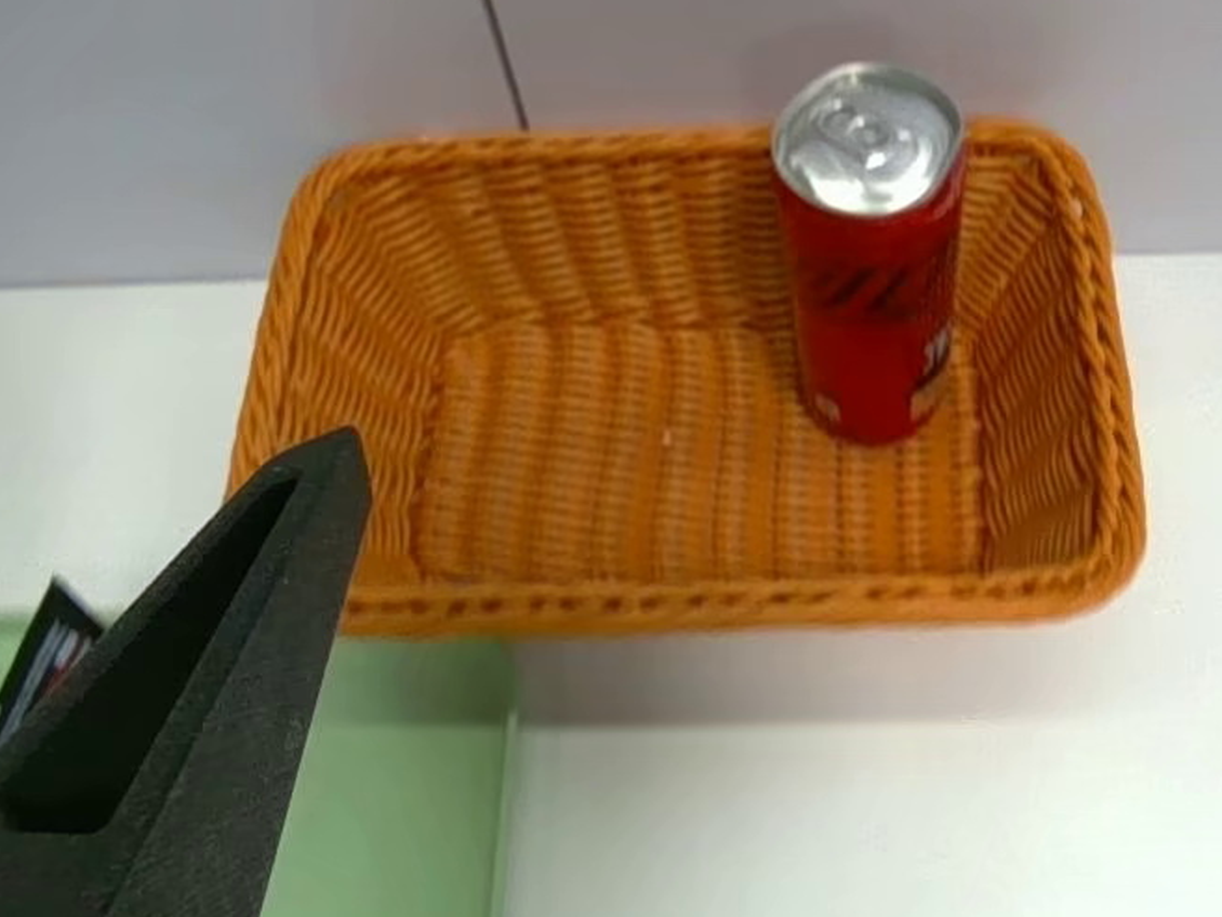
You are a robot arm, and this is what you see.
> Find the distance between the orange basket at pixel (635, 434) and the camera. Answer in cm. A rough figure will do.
49
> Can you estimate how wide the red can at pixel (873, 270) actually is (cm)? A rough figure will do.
5
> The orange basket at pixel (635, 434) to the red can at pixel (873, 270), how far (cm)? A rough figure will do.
15
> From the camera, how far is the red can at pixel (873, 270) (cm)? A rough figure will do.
36
